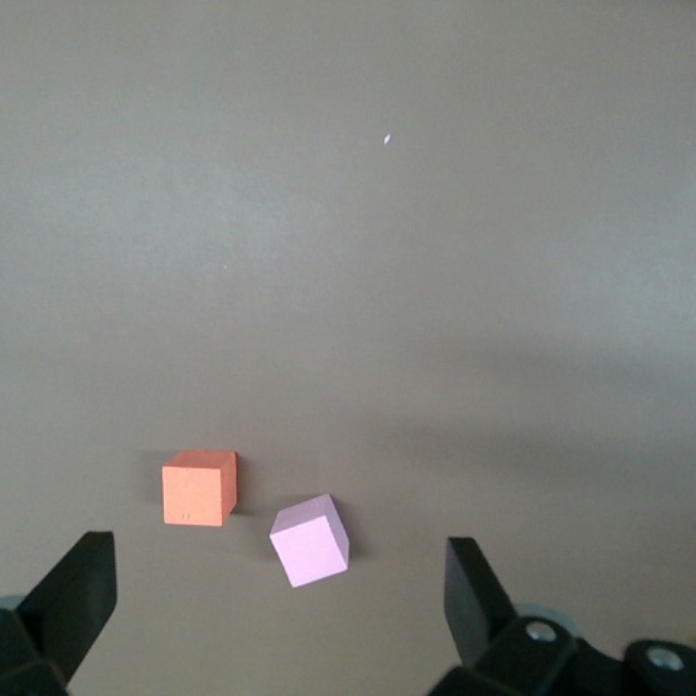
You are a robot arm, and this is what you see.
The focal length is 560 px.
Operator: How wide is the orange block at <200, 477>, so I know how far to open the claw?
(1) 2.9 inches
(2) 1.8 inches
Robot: 1
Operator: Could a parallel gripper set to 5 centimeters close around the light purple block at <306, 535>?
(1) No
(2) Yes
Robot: 1
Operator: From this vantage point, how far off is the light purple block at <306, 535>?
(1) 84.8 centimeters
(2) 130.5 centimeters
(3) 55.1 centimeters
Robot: 3
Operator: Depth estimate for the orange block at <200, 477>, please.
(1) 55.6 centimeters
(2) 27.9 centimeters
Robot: 1
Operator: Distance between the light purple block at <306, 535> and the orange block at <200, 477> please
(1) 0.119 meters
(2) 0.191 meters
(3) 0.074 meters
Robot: 1
